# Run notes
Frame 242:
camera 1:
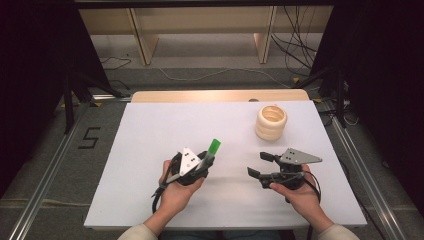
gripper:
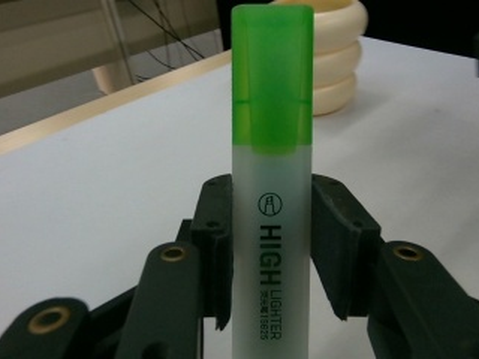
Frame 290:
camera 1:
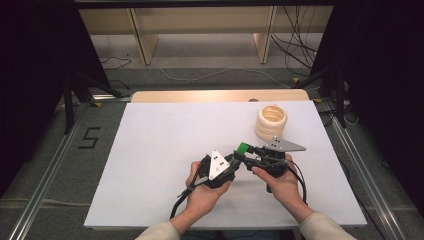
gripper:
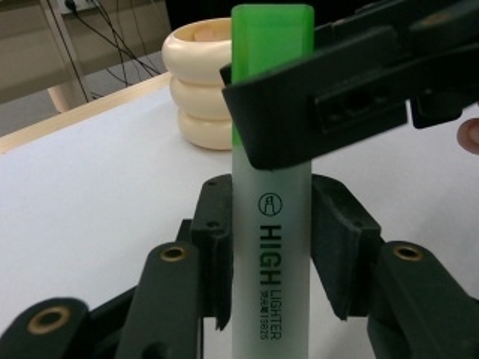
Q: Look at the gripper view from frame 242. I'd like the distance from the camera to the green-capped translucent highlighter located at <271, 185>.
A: Approximately 82 millimeters
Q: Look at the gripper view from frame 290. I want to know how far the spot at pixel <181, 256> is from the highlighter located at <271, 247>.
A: Approximately 27 millimeters
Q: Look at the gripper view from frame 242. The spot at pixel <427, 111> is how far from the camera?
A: Approximately 332 millimeters
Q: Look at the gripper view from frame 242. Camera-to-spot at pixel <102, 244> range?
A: Approximately 231 millimeters
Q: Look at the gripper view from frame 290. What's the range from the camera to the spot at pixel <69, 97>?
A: Approximately 1702 millimeters
